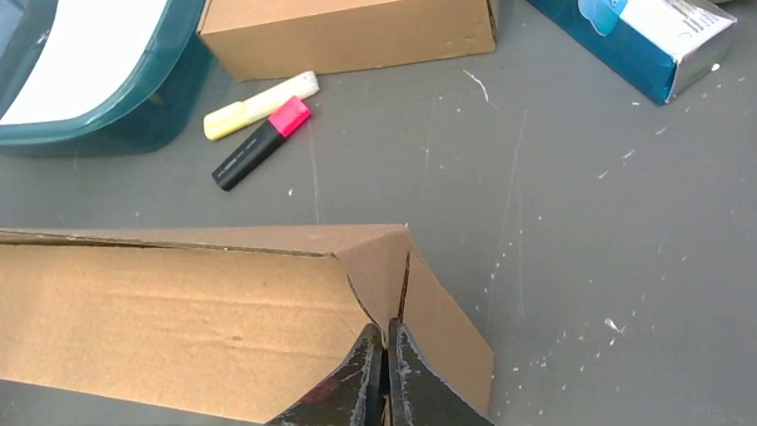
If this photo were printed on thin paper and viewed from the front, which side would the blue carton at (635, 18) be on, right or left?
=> right
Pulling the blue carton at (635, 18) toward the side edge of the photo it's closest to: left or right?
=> right
